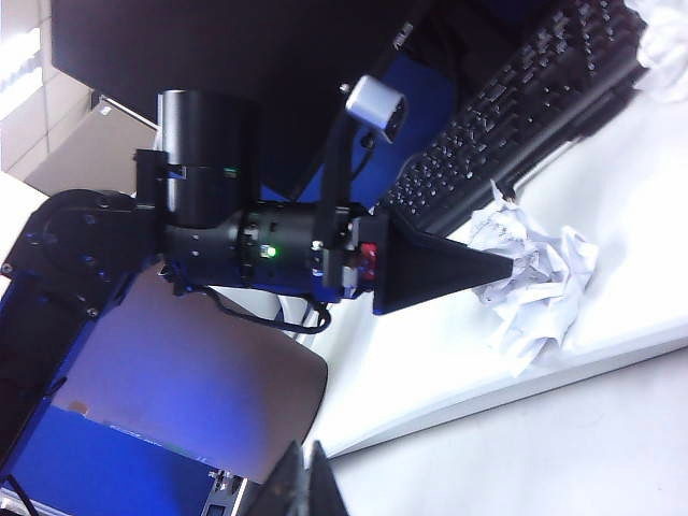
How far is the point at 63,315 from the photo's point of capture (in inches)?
11.47

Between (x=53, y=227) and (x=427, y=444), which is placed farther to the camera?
(x=427, y=444)

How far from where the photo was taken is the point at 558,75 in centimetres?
40.2

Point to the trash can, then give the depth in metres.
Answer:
[184,399], 0.506 metres

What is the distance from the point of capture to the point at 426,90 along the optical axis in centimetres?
67.2

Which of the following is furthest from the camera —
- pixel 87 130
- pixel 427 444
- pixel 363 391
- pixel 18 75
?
pixel 18 75

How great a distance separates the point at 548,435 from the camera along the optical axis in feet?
1.041

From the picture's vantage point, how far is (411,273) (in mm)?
281

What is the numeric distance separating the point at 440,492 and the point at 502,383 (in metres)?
0.125

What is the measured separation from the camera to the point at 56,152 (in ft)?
7.025

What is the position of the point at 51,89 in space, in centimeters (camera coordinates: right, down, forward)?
(-227.3, -126.6, 372.7)

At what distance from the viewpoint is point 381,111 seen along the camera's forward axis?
0.260 meters

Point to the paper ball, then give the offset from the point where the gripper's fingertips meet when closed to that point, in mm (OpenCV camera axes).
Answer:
(538, 284), offset (113, -22, 175)

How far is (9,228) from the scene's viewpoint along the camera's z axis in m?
1.864

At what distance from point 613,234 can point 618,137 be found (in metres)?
0.086

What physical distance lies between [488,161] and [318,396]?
1.047 feet

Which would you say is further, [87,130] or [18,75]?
[18,75]

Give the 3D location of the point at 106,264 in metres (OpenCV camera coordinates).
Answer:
(-0.140, 0.005, 0.282)

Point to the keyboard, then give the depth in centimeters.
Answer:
(516, 119), 43.4 centimeters

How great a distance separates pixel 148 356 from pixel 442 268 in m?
0.345
